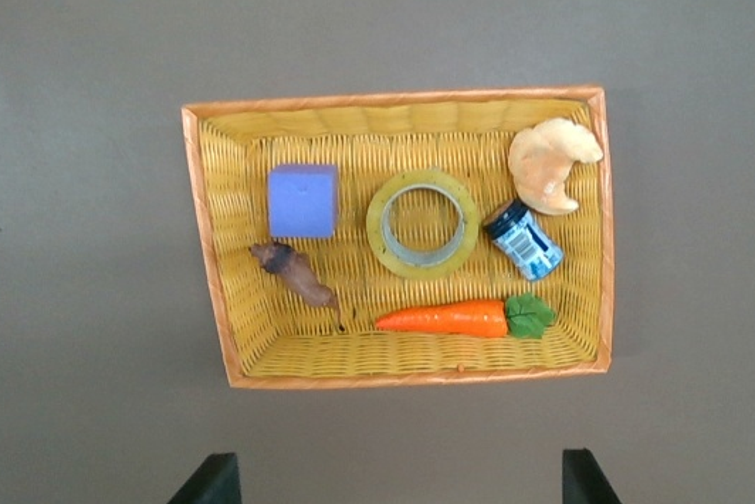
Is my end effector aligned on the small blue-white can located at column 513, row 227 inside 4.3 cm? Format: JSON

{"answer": false}

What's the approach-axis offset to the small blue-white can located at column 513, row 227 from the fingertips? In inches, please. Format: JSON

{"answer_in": 15.7}

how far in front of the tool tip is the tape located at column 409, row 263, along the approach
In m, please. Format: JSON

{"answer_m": 0.402}

